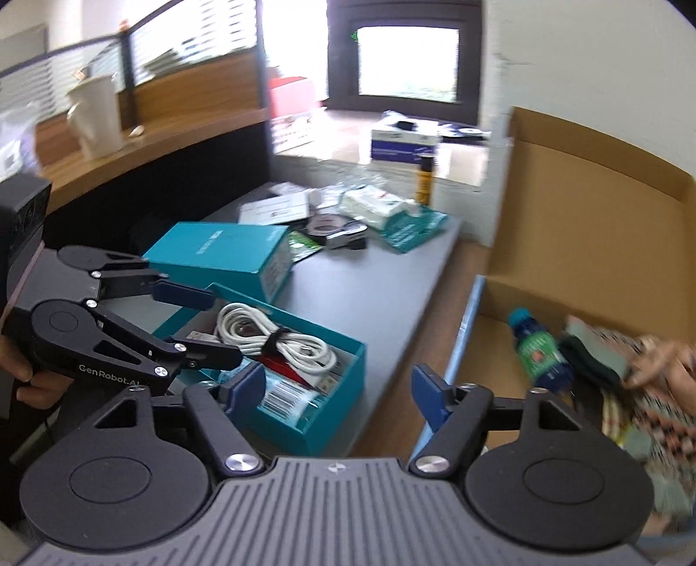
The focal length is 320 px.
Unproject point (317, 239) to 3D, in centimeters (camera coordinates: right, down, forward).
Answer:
(-2.5, -6.6, 40.6)

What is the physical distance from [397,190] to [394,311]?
0.976 ft

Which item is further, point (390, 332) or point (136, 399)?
point (390, 332)

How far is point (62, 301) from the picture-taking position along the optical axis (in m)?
0.135

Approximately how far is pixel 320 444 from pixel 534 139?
0.448 m

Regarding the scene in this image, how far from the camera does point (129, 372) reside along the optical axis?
12.8 centimetres

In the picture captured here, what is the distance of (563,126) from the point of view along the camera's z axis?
12.52 inches

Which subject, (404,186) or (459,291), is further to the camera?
(404,186)

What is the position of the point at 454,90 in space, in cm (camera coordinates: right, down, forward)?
(47.6, -81.4, 106.7)

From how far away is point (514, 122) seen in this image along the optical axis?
0.353 meters

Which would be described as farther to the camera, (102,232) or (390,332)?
(102,232)

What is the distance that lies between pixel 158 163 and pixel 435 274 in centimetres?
46.0

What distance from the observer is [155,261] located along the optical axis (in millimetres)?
317

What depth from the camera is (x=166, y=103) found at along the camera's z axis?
60.5cm

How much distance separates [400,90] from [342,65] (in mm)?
305

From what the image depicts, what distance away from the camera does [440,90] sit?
1.142 metres

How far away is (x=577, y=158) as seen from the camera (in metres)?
0.325
